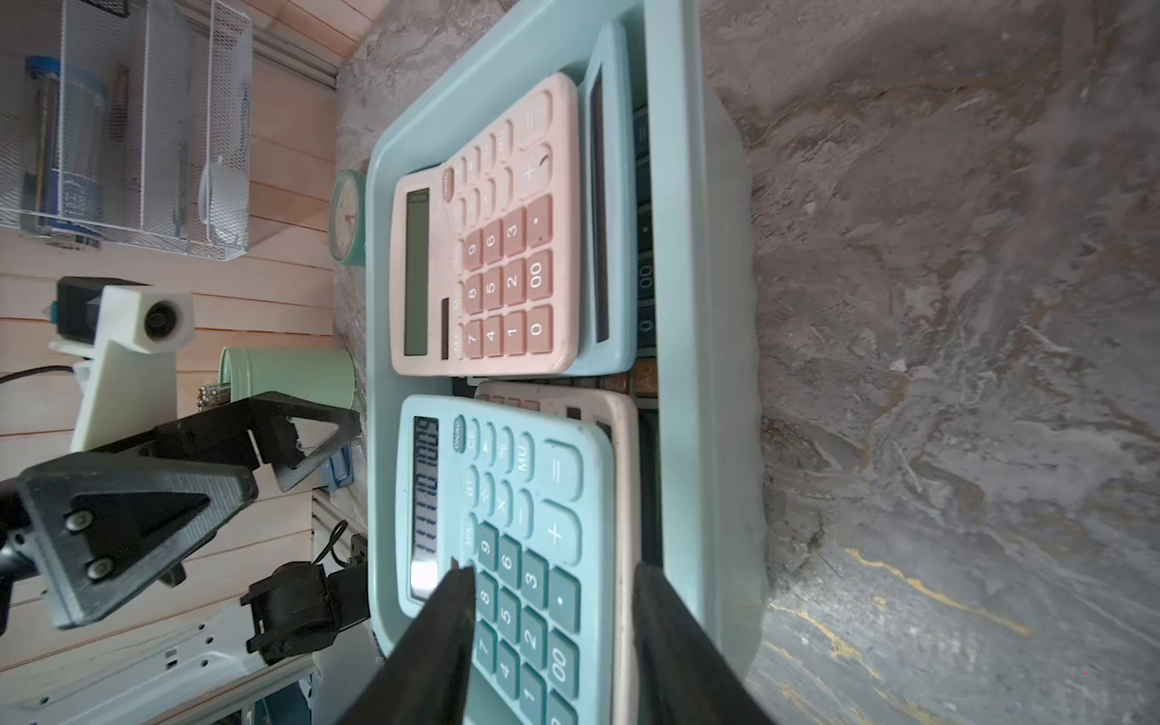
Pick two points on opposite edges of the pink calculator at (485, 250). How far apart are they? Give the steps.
Physical span ≈ 11.7 cm
Edges: (485, 128), (485, 375)
Apparent span = 375 - 128 = 247 px
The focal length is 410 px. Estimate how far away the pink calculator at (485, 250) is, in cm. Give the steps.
Depth = focal length × physical span / apparent span = 410 × 11.7 / 247 = 19.4 cm
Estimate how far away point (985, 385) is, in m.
0.175
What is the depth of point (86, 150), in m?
0.496
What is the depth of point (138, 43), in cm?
54.9
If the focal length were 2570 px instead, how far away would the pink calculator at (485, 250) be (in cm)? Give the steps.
Depth = focal length × physical span / apparent span = 2570 × 11.7 / 247 = 121.7 cm
